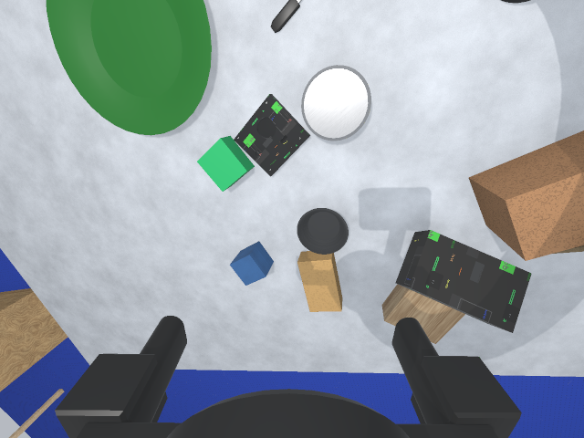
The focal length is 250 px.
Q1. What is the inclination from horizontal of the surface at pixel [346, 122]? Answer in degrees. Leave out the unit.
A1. 0

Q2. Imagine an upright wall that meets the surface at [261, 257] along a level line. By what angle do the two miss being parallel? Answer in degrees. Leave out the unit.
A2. 0

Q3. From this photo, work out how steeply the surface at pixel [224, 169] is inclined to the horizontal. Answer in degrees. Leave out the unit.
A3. 0

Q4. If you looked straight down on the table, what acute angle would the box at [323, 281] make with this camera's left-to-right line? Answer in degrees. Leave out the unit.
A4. 77

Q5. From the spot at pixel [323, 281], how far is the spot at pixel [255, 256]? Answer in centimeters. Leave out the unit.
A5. 12

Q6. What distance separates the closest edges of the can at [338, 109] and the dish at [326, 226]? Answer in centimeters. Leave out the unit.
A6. 10

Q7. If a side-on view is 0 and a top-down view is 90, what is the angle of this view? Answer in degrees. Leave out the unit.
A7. 63

